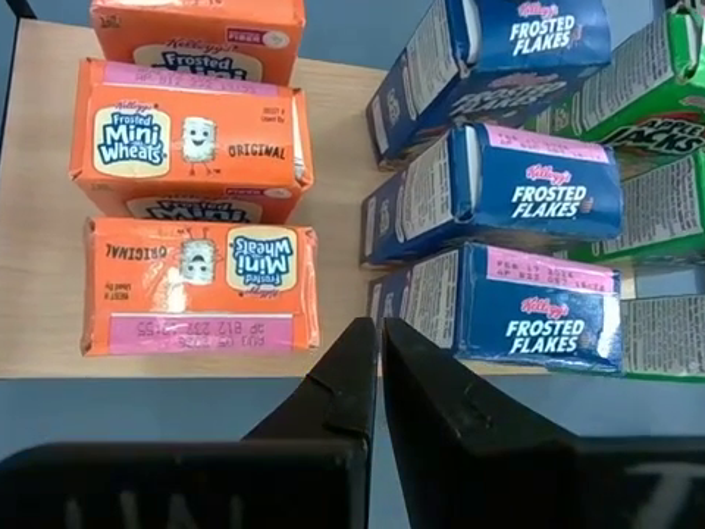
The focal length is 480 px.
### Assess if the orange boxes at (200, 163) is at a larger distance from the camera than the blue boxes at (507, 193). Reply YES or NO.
NO

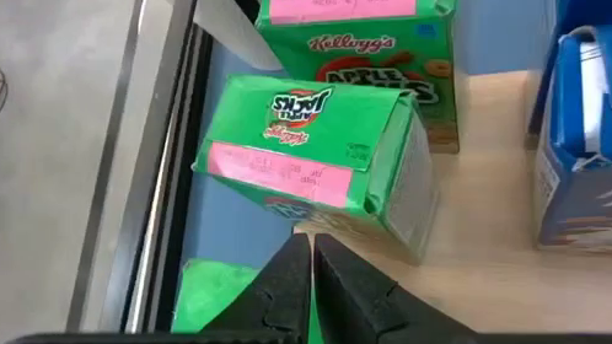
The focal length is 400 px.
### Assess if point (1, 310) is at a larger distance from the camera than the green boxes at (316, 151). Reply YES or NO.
YES

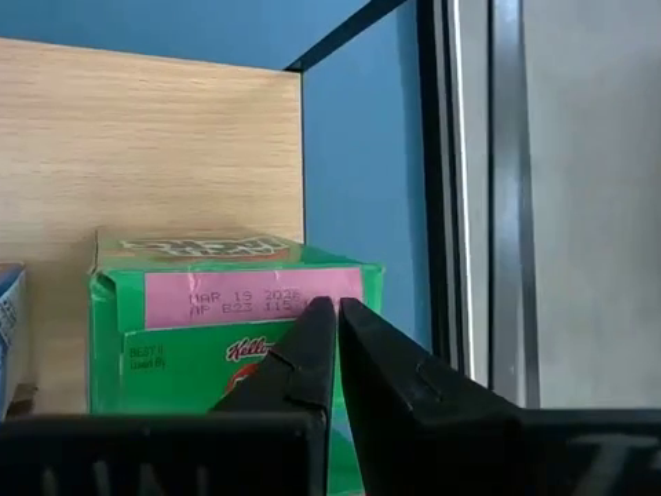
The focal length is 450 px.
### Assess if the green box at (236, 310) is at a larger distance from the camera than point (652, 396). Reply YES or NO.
NO

